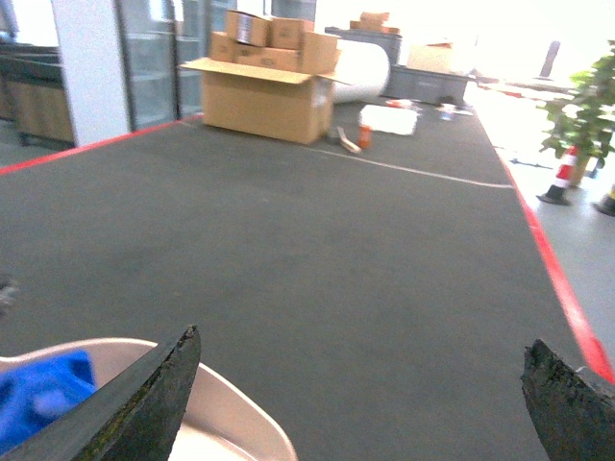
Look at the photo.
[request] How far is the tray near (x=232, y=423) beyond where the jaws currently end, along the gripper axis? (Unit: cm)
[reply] The tray near (x=232, y=423) is 8.1 centimeters ahead.
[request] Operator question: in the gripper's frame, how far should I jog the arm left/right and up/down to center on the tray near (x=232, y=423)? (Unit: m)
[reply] Move the gripper 0.066 meters left and 0.163 meters down.
